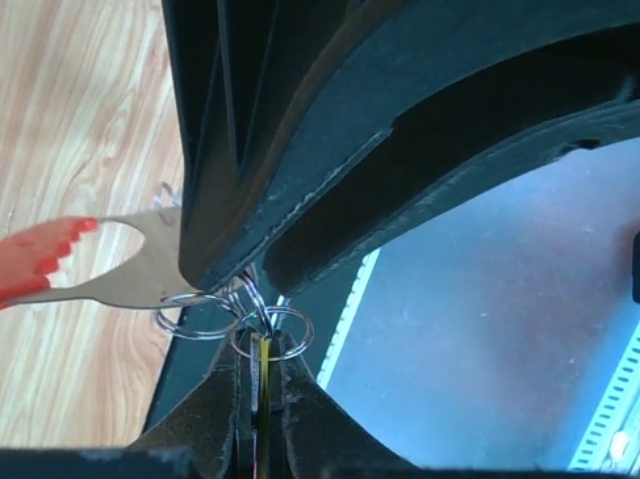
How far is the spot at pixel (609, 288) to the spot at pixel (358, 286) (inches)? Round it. 11 inches
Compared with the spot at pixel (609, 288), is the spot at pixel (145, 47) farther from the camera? No
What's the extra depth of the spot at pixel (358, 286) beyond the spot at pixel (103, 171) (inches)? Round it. 4 inches
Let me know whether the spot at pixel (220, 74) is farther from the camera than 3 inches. Yes
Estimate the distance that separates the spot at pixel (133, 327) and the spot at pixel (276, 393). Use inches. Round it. 11 inches
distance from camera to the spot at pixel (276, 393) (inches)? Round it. 4 inches
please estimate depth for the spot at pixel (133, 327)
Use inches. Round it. 14 inches
